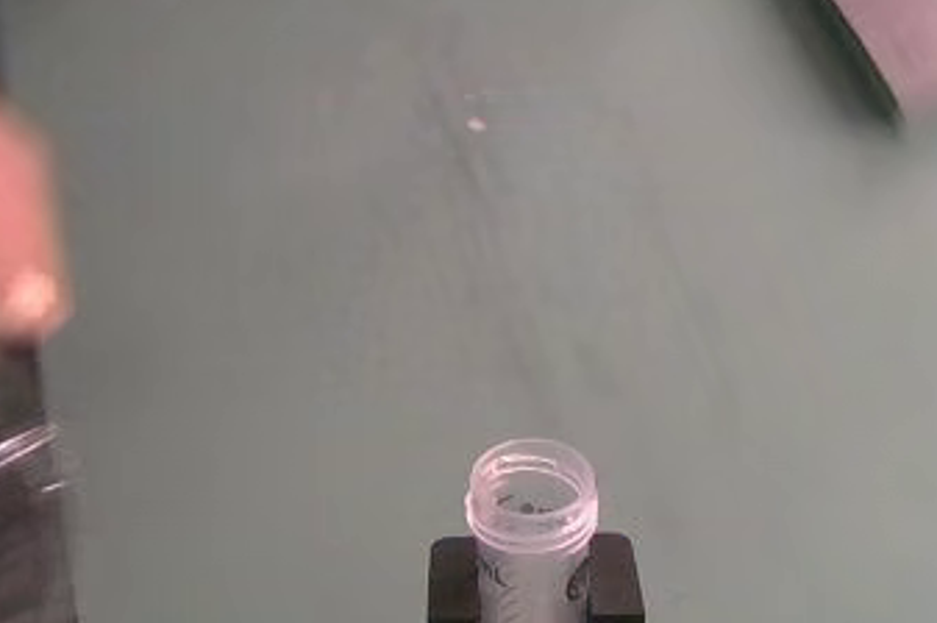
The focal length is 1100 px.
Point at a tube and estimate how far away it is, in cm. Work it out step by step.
Location: (529, 616)
Edge pixels: (482, 616), (585, 616)
Apparent span = 585 − 482 = 103 px
Real span ≈ 1.4 cm
Distance = focal length × real span ÷ apparent span = 1100 × 1.4 ÷ 103 = 15.0 cm
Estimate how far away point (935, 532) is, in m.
0.692
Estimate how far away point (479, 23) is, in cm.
90.9
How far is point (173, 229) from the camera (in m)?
0.900
